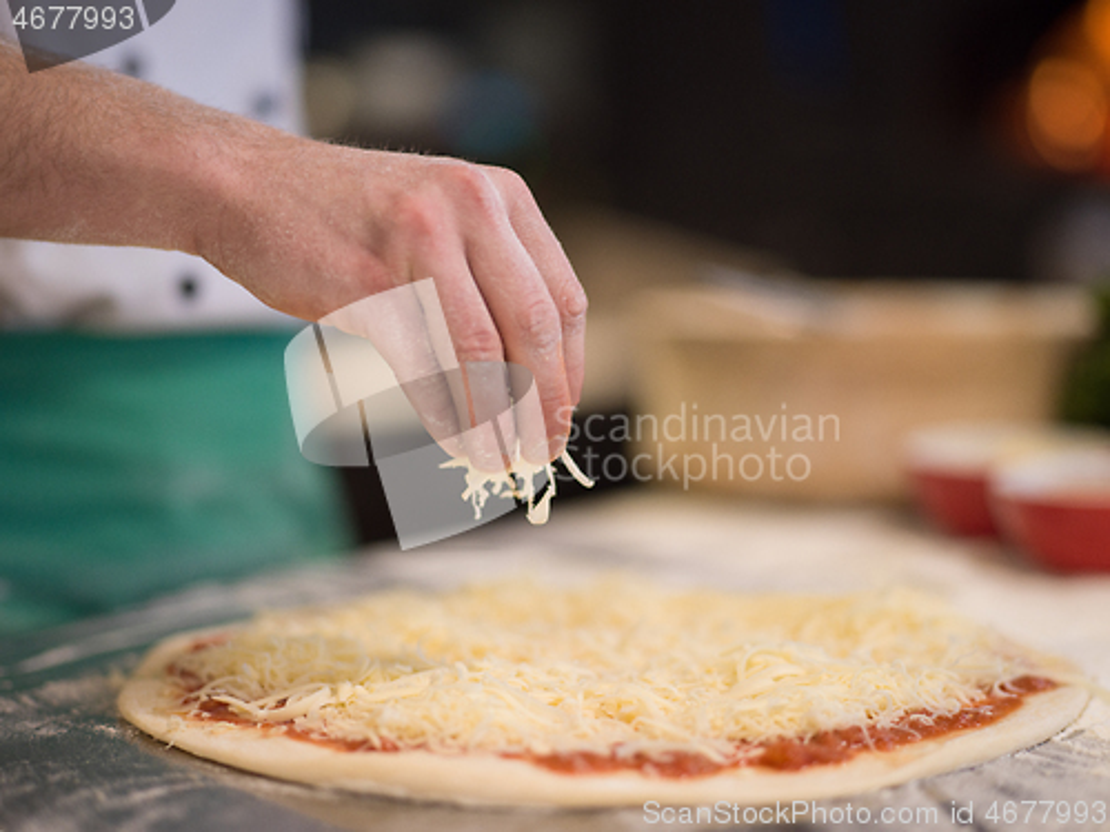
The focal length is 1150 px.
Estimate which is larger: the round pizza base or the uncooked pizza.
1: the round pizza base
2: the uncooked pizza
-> 2
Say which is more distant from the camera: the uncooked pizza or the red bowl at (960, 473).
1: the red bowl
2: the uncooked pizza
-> 1
